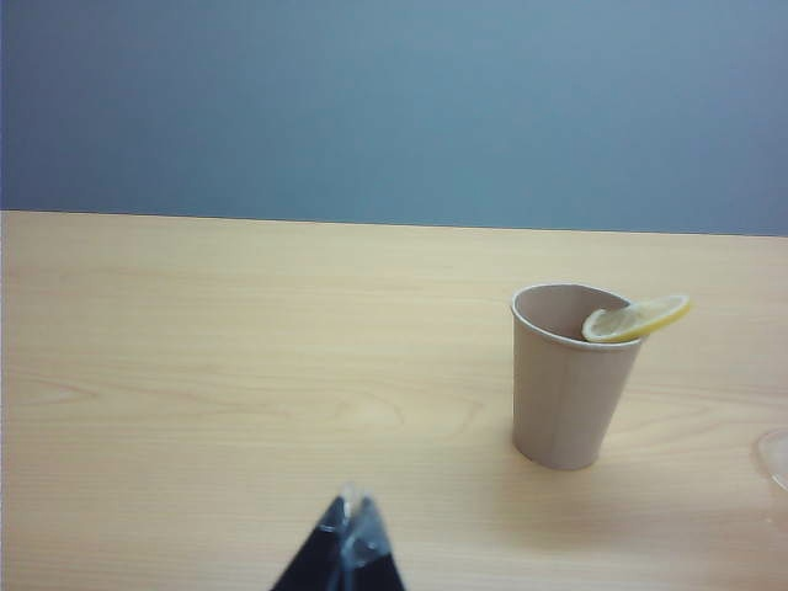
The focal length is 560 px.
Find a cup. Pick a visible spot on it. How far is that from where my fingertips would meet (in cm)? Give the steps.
Where the fingertips would meet: pixel (349, 521), depth ~ 9.5 cm
Cup: pixel (570, 378), depth ~ 29.7 cm
Ahead = object depth - fingertip depth = 29.7 - 9.5 = 20.2 cm
Right of the fingertips ~ 9.7 cm
Down from the fingertips ~ 0.5 cm
Distance = sqrt(ahead**2 + right**2 + down**2) = sqrt(20.2**2 + 9.7**2 + 0.5**2) = 22.4 cm
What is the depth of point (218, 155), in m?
0.706
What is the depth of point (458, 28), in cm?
63.4
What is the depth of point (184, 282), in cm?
56.0
